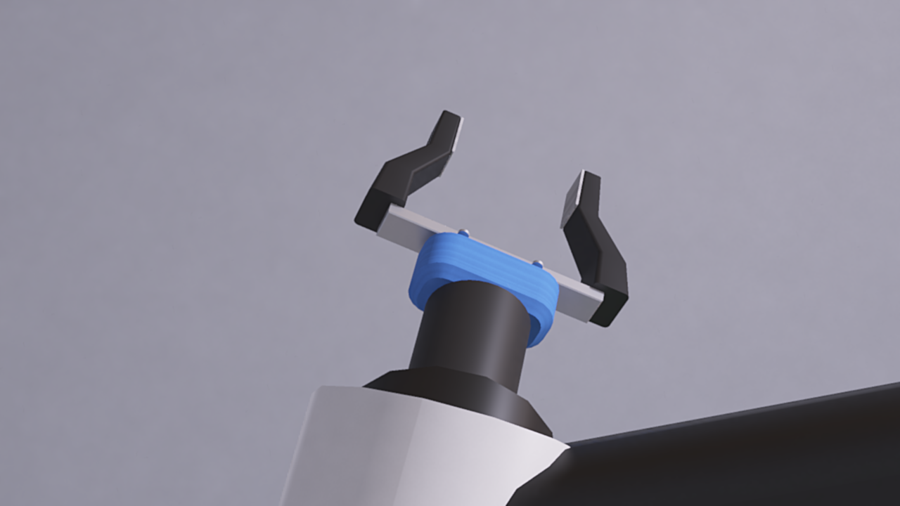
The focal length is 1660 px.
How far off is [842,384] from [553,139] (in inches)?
17.40

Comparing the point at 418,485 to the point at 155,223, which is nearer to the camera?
the point at 418,485

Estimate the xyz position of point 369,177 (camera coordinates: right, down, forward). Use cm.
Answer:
(-9.5, -9.0, 196.3)

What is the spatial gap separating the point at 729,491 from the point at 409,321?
140.5cm

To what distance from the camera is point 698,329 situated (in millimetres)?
1915

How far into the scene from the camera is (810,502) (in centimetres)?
50.9

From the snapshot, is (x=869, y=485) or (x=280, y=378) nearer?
(x=869, y=485)

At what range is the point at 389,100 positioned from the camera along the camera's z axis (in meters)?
1.99

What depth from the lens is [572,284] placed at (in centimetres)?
70.2

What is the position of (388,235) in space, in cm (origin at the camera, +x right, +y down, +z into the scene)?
(-2.6, -0.8, 69.8)

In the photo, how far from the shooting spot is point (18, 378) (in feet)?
6.23

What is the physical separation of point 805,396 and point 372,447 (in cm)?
141.9

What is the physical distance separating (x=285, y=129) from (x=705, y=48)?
51.7 cm

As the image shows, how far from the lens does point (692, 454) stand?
53.2cm

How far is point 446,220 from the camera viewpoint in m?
1.95

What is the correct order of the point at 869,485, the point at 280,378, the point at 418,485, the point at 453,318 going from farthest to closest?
1. the point at 280,378
2. the point at 453,318
3. the point at 418,485
4. the point at 869,485

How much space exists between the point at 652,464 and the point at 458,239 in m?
0.18

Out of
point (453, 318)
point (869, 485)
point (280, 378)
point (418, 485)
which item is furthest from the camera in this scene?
point (280, 378)

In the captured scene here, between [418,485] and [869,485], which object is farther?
[418,485]

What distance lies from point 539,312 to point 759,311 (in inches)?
50.61

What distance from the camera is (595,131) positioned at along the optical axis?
197.9cm

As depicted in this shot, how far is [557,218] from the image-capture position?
1.95m

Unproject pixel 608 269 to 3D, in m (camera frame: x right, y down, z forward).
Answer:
(0.068, 0.007, 0.712)
